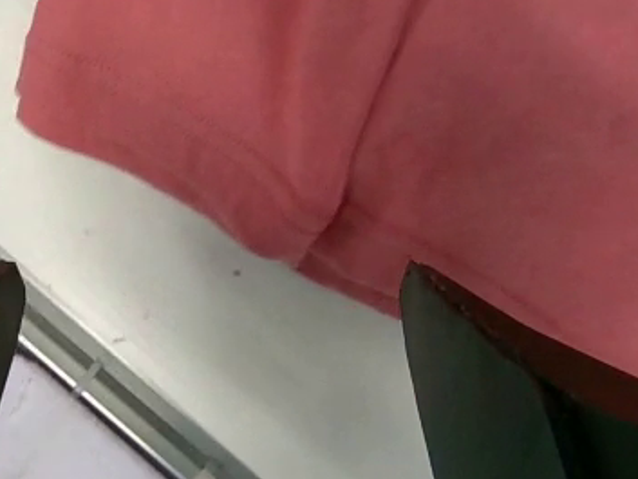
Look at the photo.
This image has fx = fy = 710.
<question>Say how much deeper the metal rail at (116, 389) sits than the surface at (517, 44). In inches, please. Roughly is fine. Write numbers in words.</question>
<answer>four inches</answer>
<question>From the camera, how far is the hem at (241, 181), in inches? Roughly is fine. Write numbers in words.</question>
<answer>eight inches</answer>
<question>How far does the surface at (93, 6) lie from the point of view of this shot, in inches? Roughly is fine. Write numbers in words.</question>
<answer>eight inches</answer>
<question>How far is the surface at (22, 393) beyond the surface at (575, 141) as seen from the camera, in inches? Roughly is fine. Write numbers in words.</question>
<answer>four inches</answer>
